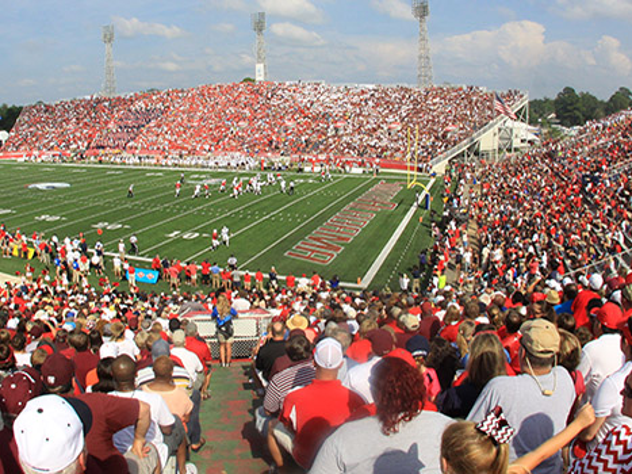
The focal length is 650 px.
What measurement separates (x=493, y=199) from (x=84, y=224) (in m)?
18.4

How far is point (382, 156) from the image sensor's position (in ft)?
172

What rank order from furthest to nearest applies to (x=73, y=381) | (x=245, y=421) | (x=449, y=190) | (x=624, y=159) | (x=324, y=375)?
(x=449, y=190) → (x=624, y=159) → (x=245, y=421) → (x=73, y=381) → (x=324, y=375)

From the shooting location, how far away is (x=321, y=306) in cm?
1247

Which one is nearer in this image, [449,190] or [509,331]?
[509,331]

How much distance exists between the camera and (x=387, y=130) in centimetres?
5683

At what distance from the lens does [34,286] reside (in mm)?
18693

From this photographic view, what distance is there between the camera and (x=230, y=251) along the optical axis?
2476cm

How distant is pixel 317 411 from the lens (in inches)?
147

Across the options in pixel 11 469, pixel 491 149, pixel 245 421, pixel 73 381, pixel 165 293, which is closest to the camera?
pixel 11 469

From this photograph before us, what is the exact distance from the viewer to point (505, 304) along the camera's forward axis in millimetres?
9432

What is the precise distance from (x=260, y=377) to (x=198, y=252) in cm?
1789

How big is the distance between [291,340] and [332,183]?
37.7 metres

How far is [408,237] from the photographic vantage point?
26.8 meters

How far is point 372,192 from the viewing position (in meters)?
38.3

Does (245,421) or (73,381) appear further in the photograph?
(245,421)

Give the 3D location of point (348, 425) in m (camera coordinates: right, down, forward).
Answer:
(0.15, 0.88, 3.04)

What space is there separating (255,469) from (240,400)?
84.6 inches

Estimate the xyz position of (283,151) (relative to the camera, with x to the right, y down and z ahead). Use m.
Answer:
(-2.91, -7.57, 57.25)

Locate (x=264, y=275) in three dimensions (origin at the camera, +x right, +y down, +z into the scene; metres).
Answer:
(-1.74, 1.29, 21.76)

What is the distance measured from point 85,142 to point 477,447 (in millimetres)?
72653

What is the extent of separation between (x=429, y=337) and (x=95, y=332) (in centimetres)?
372
